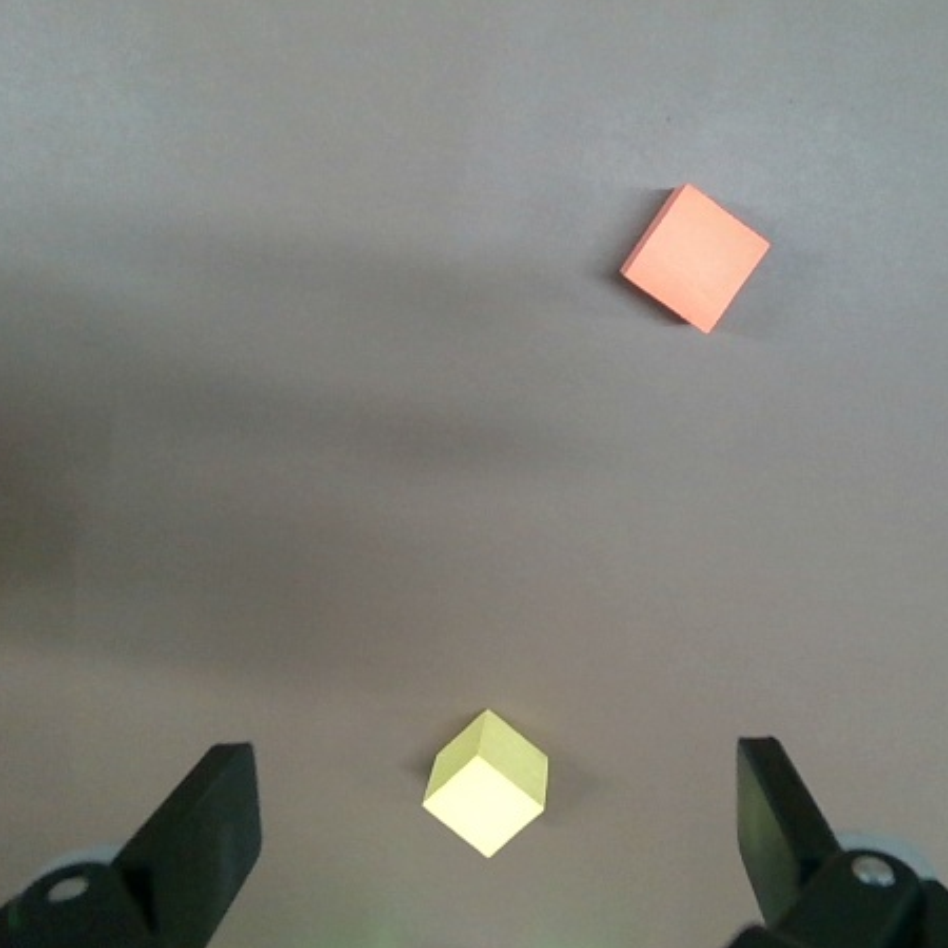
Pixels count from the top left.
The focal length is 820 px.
Which appears later when sweeping across the photo from right to left, the orange block near 696,258 or the yellow cube near 489,778? the yellow cube
To line the orange block near 696,258 up horizontally with the yellow cube near 489,778 in the image, which way should it not slide, right or left? right
